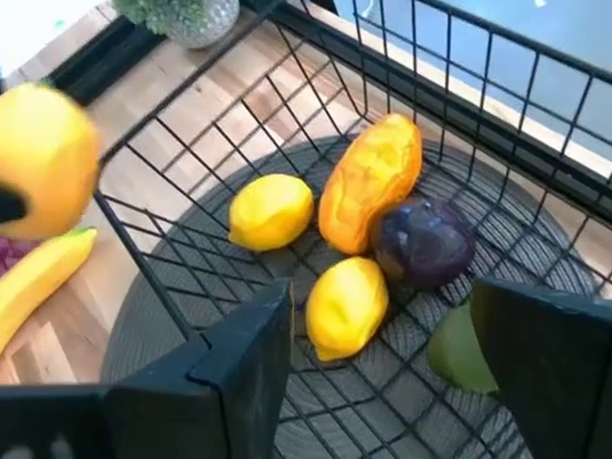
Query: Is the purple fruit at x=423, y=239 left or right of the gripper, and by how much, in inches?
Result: Probably 1.4 inches right.
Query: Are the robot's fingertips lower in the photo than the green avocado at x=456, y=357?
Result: No.
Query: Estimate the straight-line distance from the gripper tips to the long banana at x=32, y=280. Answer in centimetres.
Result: About 39.2 centimetres.
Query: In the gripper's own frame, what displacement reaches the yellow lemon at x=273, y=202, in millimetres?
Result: Using the gripper's own axes, the move from the fingertips to the yellow lemon at x=273, y=202 is 65 millimetres left, 44 millimetres down and 210 millimetres forward.
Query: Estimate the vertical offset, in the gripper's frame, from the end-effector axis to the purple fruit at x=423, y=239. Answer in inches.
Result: The up/down offset of the purple fruit at x=423, y=239 from the tool axis, in the gripper frame, is 1.8 inches down.
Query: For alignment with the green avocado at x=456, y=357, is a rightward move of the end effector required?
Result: yes
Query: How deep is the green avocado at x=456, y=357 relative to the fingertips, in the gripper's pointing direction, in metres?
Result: 0.100 metres in the pointing direction.
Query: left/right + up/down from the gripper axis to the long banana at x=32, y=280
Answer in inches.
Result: Aligning the claw with the long banana at x=32, y=280 in gripper coordinates takes 11.3 inches left and 4.9 inches down.
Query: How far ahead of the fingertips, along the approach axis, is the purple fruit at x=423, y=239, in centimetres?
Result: Still 14.4 centimetres.
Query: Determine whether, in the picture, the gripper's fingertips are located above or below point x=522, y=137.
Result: In the picture, the gripper's fingertips are below point x=522, y=137.
